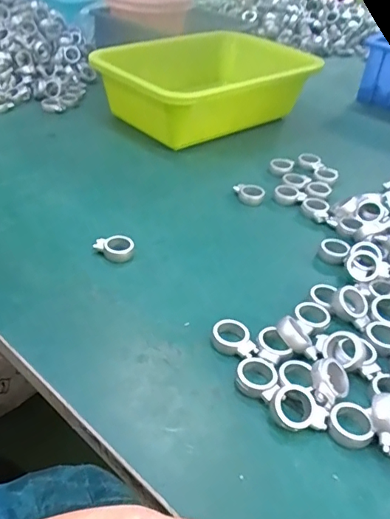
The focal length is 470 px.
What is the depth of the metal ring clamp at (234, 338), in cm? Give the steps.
Endpoints: (211, 343), (254, 343)
True span ≈ 3.0 cm
Span in pixels = 254 − 211 = 43 px
Distance = focal length × true span / span in pixels = 470 × 3.0 / 43 = 32.8 cm
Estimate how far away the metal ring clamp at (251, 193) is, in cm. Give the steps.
Endpoints: (232, 188), (265, 194)
True span ≈ 3.4 cm
Span in pixels = √((265 − 232)² + (194 − 188)²) = 34 px
Distance = focal length × true span / span in pixels = 470 × 3.4 / 34 = 47.0 cm
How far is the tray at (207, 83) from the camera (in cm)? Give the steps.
Endpoints: (106, 99), (323, 66)
True span ≈ 29.5 cm
Span in pixels = √((323 − 106)² + (99 − 66)²) = 219 px
Distance = focal length × true span / span in pixels = 470 × 29.5 / 219 = 63.3 cm
